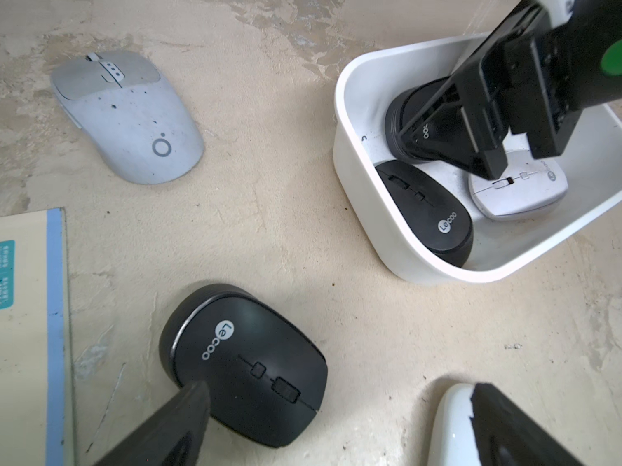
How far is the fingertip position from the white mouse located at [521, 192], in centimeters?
About 22.1 cm.
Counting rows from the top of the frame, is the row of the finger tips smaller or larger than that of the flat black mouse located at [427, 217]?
Larger.
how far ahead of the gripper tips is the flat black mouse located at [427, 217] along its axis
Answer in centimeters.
About 11.8 cm.
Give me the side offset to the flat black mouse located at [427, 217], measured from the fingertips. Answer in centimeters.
Right: 5.9 cm.
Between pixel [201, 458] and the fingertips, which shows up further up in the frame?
The fingertips.
